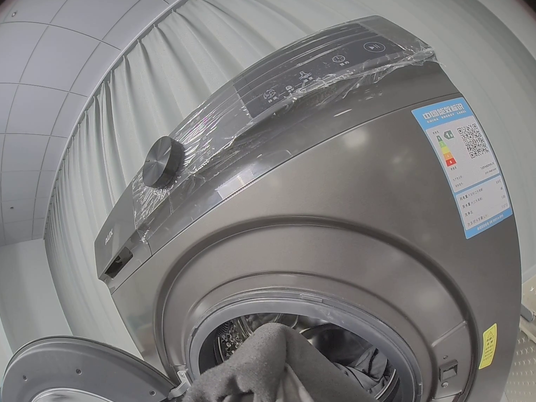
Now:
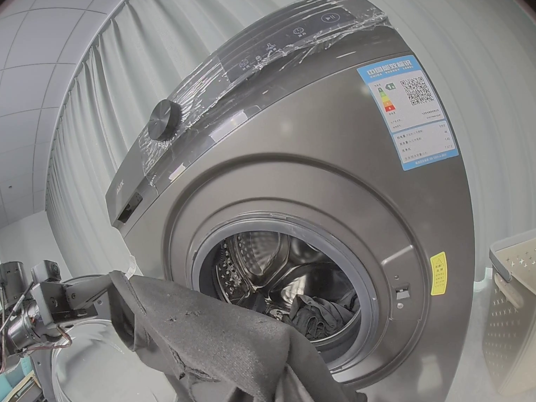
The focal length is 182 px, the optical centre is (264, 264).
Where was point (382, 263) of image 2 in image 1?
[432, 345]
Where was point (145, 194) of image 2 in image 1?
[135, 251]
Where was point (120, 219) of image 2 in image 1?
[108, 273]
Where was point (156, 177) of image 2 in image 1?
[149, 232]
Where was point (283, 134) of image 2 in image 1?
[323, 190]
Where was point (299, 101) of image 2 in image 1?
[345, 146]
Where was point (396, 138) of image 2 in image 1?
[459, 200]
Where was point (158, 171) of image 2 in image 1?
[152, 226]
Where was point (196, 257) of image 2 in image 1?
[196, 334]
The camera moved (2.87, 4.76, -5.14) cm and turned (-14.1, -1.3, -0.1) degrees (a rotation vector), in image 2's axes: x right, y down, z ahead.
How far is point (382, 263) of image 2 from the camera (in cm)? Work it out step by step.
Match in image 1: (432, 345)
Lens distortion: too large to triangulate
Estimated depth: about 19.5 cm
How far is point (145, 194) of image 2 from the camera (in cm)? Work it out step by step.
Match in image 1: (135, 251)
Lens distortion: too large to triangulate
Estimated depth: about 27.4 cm
